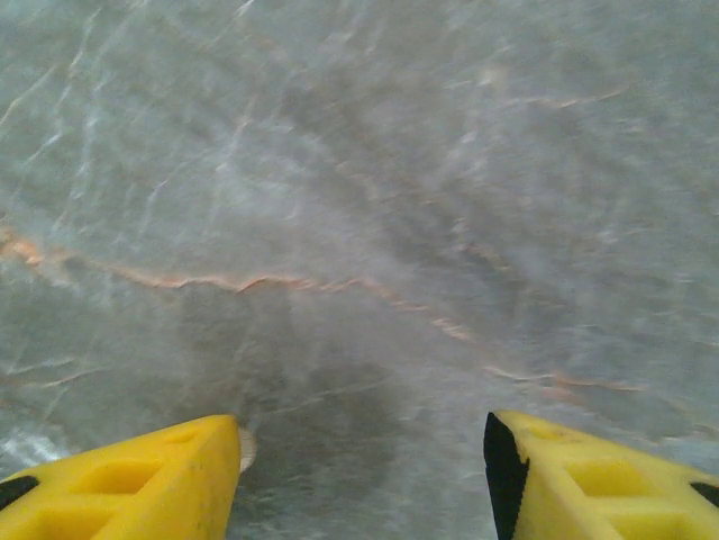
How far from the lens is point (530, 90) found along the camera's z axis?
6.06 inches

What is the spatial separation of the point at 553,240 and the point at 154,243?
4.96 inches

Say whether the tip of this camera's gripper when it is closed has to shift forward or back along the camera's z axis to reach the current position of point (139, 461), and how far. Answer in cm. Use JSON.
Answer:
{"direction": "back", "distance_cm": 2.1}

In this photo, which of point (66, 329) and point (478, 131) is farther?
point (478, 131)

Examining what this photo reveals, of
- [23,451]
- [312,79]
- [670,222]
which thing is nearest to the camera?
[23,451]

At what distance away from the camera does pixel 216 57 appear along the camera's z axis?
0.128 m

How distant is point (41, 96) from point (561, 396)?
0.582 feet

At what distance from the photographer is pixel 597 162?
0.158 metres

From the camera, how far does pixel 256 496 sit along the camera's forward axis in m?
0.120

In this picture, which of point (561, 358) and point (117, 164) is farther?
point (561, 358)

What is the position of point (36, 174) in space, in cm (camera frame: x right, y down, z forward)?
(-8.3, -2.5, 11.4)

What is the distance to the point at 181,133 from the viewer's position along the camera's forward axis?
0.406 feet

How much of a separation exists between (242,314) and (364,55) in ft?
0.292

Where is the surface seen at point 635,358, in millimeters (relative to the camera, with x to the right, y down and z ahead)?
(99, 31, 154)

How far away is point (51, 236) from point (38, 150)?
0.023m

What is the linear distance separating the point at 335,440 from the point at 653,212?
140 mm

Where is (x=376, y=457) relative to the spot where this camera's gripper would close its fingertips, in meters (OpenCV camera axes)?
(0.005, 0.020, 0.035)

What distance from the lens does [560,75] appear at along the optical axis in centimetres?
15.8

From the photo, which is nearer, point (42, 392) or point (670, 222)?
point (42, 392)

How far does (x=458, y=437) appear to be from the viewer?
135mm

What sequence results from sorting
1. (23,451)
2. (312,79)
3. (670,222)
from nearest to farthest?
(23,451) → (312,79) → (670,222)

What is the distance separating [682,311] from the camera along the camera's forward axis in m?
0.161

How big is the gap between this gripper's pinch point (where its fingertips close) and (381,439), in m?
0.039

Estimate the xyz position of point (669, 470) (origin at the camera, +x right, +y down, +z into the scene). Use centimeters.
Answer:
(4.7, 3.0, 6.5)

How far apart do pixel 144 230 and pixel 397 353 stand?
3.13 inches

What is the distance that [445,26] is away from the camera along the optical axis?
148 millimetres

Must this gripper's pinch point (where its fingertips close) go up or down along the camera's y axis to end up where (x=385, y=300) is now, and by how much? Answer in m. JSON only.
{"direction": "up", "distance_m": 0.026}
